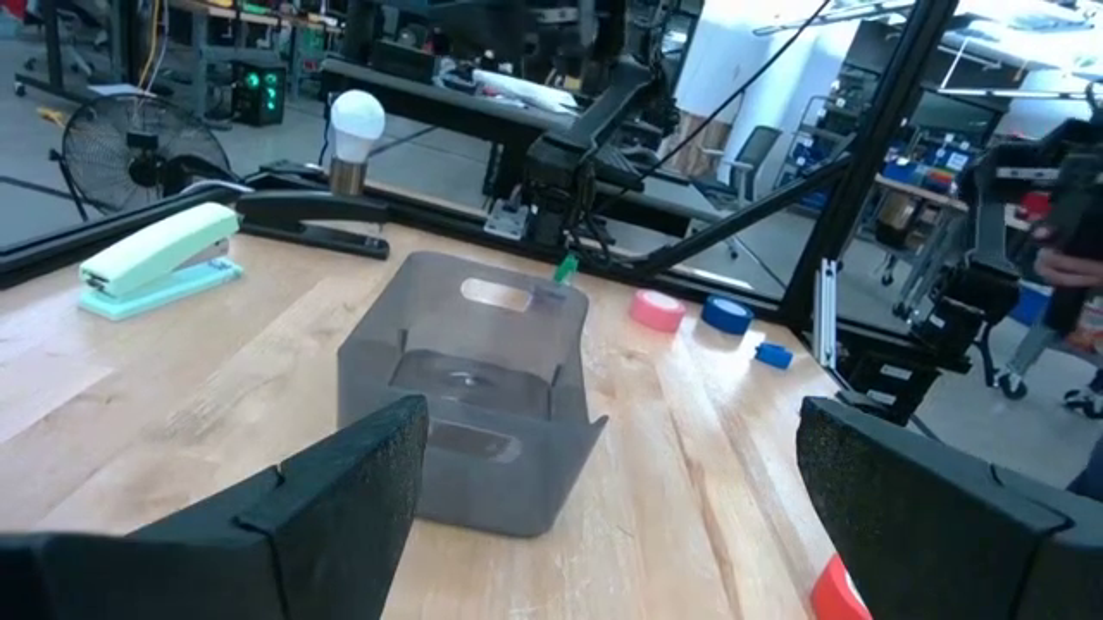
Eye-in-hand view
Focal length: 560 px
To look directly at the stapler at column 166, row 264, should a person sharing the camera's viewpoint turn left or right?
left

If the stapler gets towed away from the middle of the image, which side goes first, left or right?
left

